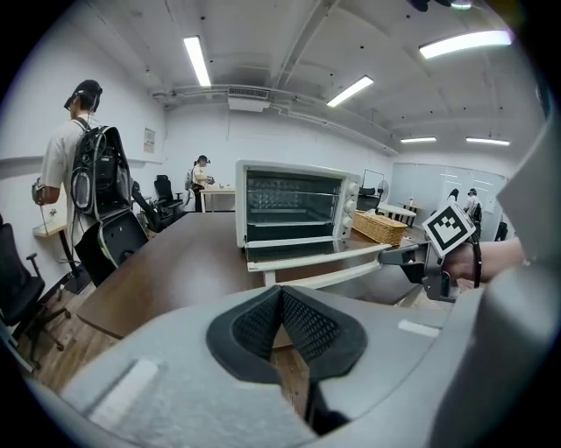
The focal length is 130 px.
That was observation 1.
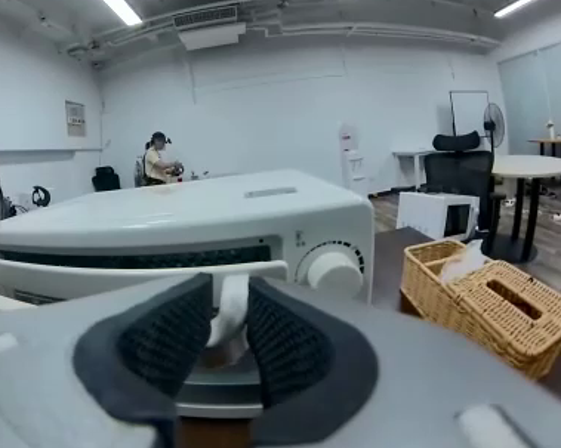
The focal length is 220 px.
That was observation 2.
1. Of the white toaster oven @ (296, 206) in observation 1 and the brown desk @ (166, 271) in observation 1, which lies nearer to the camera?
the brown desk
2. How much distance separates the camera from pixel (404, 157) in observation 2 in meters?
about 3.73 metres
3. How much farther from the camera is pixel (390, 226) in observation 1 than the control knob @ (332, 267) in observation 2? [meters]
0.31 metres
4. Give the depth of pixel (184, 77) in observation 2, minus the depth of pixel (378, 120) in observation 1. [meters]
-0.47 metres
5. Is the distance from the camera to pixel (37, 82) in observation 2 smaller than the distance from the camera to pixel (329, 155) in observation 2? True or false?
true
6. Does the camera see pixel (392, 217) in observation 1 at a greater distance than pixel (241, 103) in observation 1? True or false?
false
